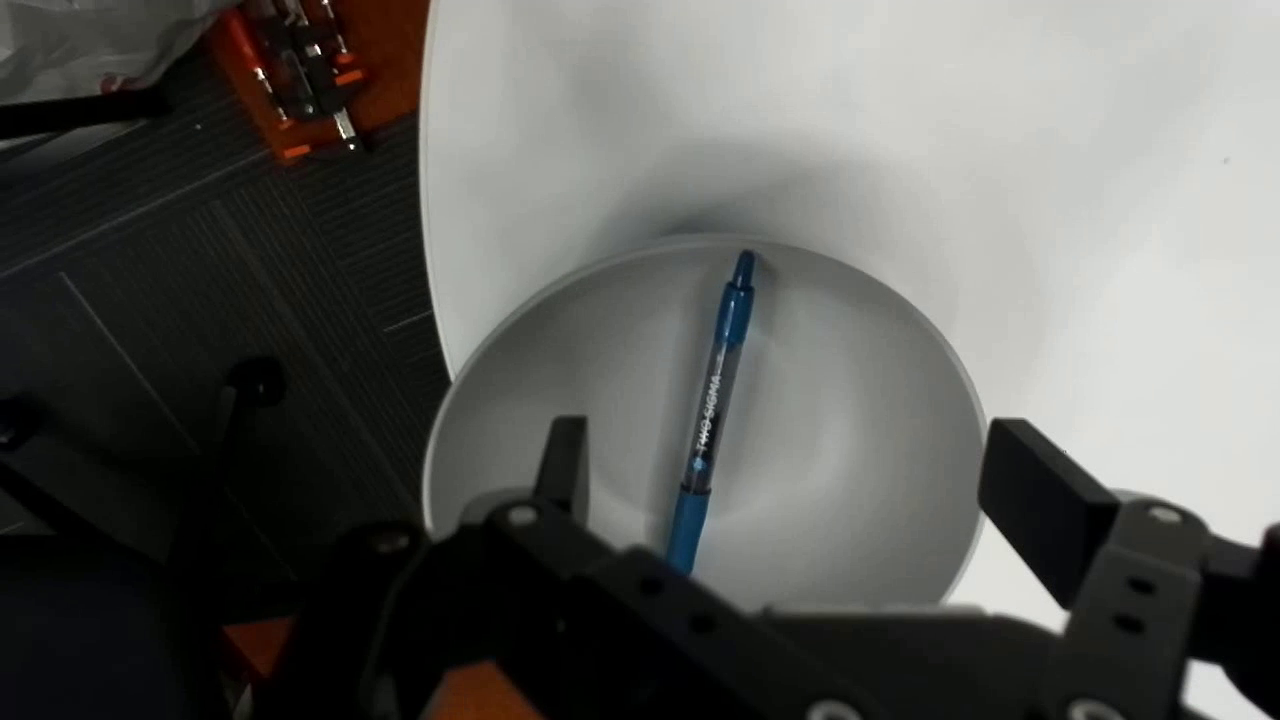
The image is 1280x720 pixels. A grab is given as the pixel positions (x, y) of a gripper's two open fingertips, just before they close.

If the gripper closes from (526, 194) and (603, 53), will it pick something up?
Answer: No

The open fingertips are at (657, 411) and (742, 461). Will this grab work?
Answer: Yes

